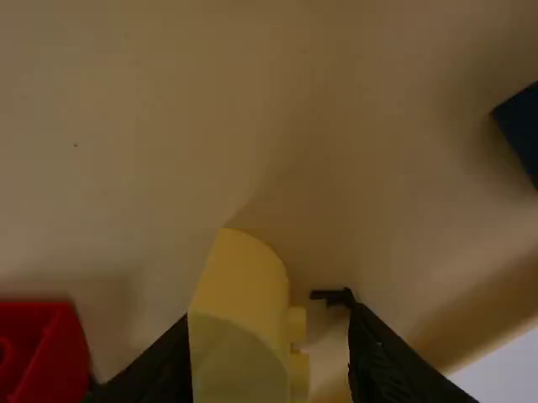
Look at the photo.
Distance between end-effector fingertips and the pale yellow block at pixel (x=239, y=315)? 1.4in, roughly.
